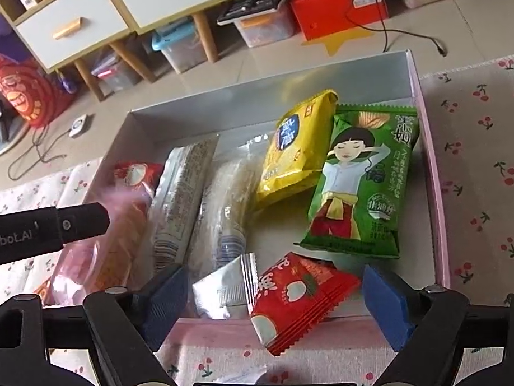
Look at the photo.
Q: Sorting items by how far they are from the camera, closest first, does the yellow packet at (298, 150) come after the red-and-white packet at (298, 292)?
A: Yes
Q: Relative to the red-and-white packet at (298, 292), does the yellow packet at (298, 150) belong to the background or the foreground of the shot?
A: The background
